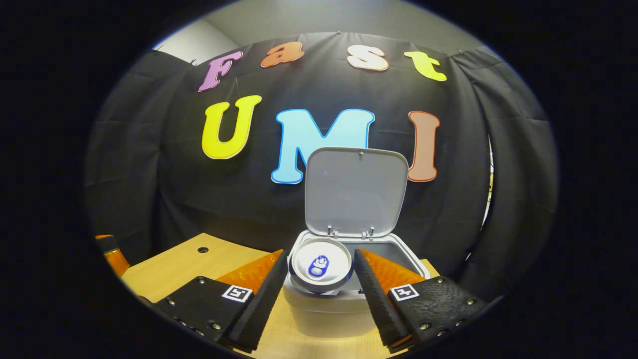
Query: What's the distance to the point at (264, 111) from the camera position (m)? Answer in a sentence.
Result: From the viewpoint of this photo, the point at (264, 111) is 0.523 m away.
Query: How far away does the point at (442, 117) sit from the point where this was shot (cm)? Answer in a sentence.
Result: Looking through the camera, the point at (442, 117) is about 45.4 cm away.
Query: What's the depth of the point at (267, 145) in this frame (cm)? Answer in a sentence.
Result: In camera coordinates, the point at (267, 145) has a depth of 53.6 cm.
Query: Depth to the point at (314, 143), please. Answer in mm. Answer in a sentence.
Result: The z-distance from the camera to the point at (314, 143) is 507 mm.
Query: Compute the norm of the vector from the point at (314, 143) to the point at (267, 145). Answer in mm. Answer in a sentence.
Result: The point at (314, 143) and the point at (267, 145) sit about 176 mm from each other.
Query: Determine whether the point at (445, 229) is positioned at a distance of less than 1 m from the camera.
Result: Yes
